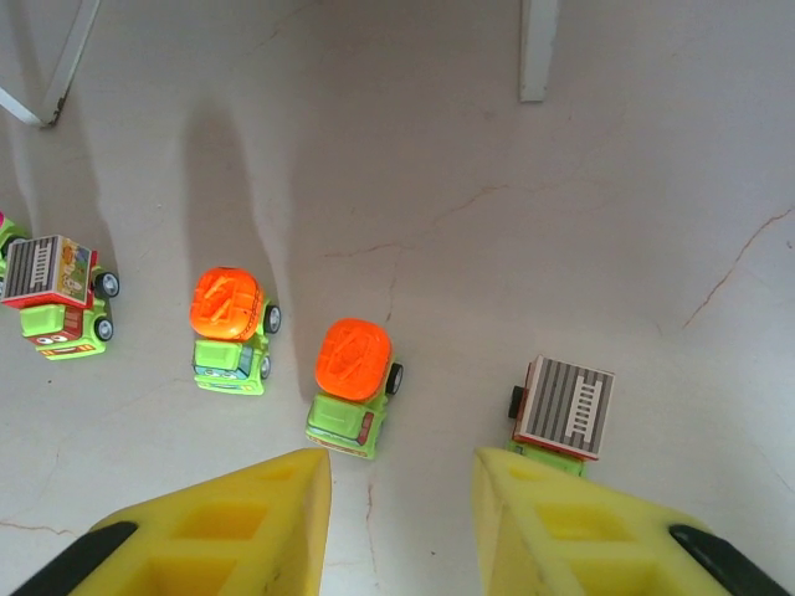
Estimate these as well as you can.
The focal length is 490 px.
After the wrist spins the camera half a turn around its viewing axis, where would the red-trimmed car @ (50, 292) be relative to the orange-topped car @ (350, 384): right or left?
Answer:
right
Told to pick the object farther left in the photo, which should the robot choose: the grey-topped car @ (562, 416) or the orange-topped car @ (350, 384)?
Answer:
the orange-topped car
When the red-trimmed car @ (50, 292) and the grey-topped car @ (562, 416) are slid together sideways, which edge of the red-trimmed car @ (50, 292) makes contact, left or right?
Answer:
right
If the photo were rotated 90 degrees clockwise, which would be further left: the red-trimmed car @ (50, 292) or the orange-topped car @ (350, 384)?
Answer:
the orange-topped car
